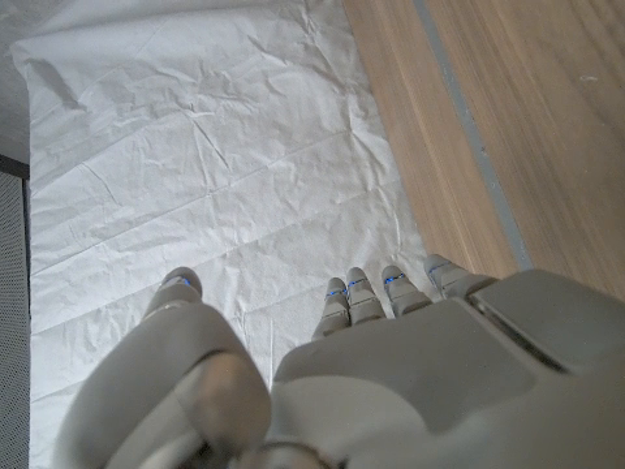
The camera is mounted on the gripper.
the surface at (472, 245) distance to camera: 30.3 cm
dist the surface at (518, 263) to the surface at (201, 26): 72.3 cm
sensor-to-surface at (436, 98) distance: 29.1 cm
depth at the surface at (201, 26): 64.0 cm
